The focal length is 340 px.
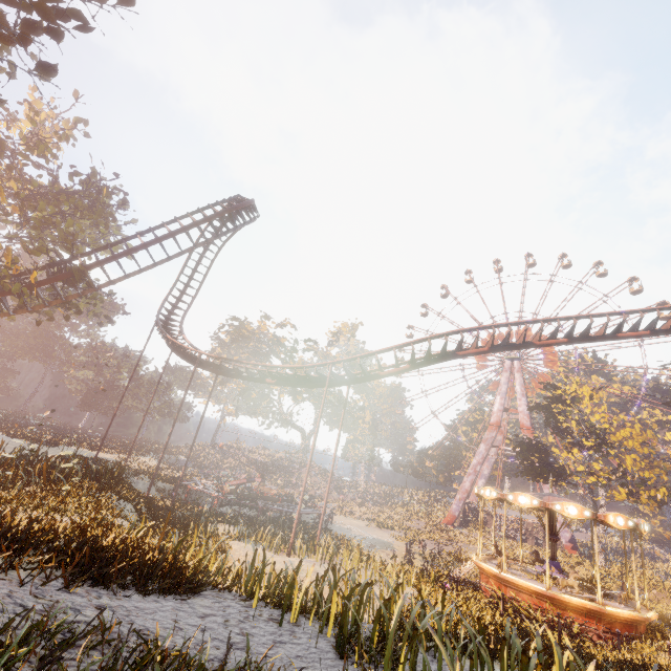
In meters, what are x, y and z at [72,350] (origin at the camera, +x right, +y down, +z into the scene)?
(-50.64, 2.93, 64.69)

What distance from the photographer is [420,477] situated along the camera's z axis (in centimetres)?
7319

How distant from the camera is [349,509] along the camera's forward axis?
4319 cm

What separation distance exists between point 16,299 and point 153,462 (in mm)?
21242

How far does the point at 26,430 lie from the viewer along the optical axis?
3719cm

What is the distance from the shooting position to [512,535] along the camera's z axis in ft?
147

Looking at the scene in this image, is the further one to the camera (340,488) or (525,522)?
(340,488)

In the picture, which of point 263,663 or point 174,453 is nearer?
point 263,663

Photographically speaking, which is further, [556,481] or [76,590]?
[556,481]

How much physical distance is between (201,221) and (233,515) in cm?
2000

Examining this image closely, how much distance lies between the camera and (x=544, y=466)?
34.4 m

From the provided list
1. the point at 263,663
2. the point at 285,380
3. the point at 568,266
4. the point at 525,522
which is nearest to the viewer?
the point at 263,663

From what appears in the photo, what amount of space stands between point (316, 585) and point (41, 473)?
52.5ft

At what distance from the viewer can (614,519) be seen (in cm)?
1530

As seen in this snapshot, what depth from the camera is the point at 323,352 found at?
2482 inches

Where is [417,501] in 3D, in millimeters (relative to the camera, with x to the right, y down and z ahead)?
(17724, 35786, 72250)

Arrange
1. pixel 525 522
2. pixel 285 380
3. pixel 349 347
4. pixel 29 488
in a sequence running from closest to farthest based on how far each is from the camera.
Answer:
pixel 29 488
pixel 285 380
pixel 525 522
pixel 349 347

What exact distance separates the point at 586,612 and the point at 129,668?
1890 cm

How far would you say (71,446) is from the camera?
1272 inches

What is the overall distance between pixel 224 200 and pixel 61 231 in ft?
34.1

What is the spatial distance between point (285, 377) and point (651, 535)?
66.2m

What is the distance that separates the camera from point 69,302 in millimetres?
21125

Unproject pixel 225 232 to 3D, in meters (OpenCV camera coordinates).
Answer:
(-7.79, -7.34, 23.84)
